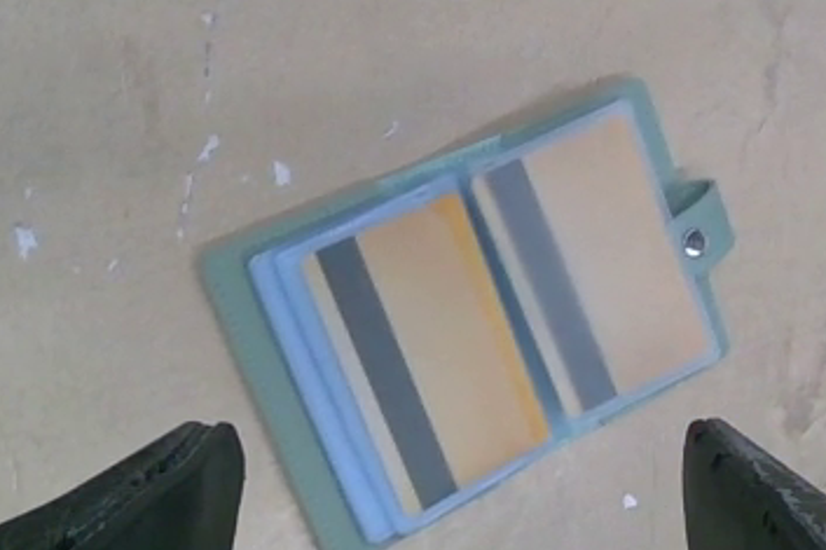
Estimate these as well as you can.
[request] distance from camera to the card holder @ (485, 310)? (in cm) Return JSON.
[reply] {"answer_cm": 31.3}
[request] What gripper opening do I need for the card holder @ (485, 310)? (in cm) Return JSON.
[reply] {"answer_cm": 10.0}
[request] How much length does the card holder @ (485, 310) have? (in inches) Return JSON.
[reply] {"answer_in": 6.5}
